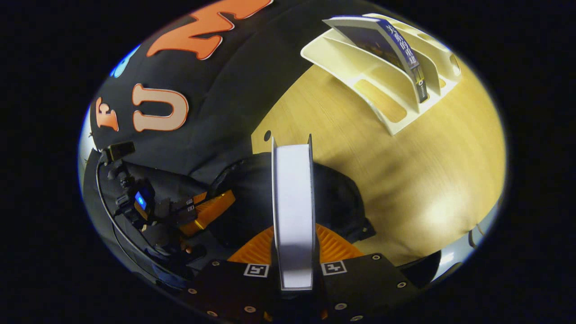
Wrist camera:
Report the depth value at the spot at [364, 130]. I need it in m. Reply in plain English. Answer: Its depth is about 0.311m.
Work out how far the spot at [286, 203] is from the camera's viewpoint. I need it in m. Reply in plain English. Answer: Approximately 0.115m.
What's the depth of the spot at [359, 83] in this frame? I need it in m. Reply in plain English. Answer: Approximately 0.312m.
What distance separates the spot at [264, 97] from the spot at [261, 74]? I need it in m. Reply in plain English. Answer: It comes to 0.143m.
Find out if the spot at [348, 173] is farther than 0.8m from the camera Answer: No
